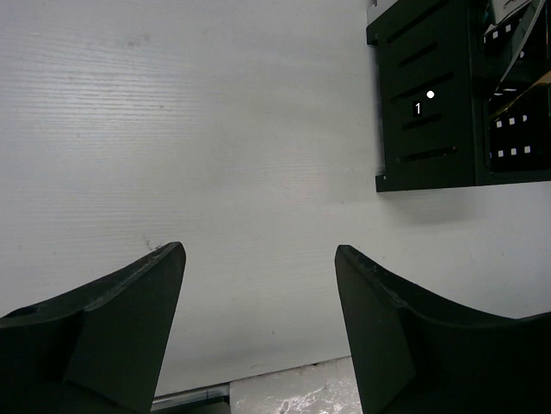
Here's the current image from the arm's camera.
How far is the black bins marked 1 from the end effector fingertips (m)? approximately 0.238 m
